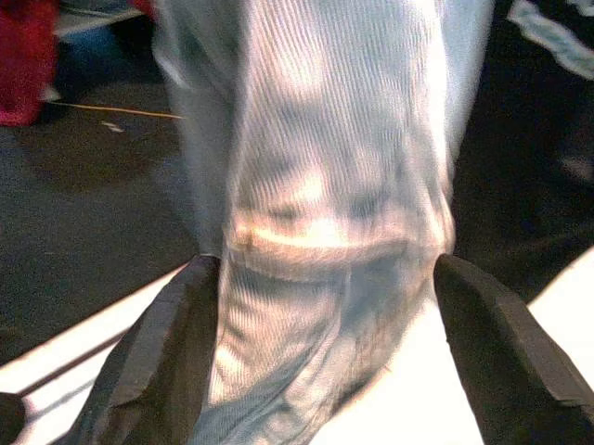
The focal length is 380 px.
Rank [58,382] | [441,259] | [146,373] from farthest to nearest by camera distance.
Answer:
1. [58,382]
2. [441,259]
3. [146,373]

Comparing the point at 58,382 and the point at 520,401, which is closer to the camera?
the point at 520,401

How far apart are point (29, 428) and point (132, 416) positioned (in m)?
0.882

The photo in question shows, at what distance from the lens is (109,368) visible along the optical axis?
65mm

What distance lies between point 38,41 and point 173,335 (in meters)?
1.126

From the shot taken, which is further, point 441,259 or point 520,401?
point 441,259

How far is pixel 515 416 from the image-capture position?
68 millimetres

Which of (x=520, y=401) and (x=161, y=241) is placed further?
(x=161, y=241)

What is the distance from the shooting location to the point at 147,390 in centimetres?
6.1

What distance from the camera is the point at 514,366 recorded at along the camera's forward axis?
70 millimetres

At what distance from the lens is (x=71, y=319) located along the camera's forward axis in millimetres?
804

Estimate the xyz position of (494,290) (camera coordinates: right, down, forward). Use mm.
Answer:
(43, 15, 83)

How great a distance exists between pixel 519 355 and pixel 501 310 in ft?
0.035

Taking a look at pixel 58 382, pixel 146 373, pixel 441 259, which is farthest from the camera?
pixel 58 382

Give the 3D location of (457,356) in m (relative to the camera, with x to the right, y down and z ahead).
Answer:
(0.038, 0.032, 0.090)

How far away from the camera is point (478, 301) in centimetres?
8.4

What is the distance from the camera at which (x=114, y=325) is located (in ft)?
2.654

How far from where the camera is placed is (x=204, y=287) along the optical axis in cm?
8.6

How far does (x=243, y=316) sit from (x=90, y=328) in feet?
2.795

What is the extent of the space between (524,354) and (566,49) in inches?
21.41

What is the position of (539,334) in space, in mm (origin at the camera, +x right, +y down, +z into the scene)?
(46, 21, 71)

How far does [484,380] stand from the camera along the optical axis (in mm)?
78
